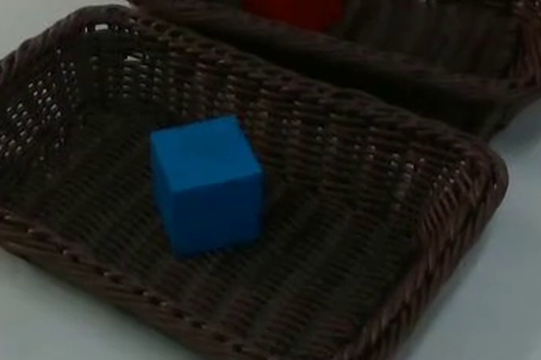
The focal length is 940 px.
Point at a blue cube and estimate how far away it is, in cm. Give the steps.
Pixel: (207, 185)
Endpoints: (194, 122), (222, 248)
Span in pixels = √((222 − 194)² + (248 − 122)²) = 129 px
True span ≈ 7.0 cm
Distance = focal length × true span / span in pixels = 940 × 7.0 / 129 = 51.0 cm
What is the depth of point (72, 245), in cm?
46.5
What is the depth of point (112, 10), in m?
0.596
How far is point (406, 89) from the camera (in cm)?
54.9
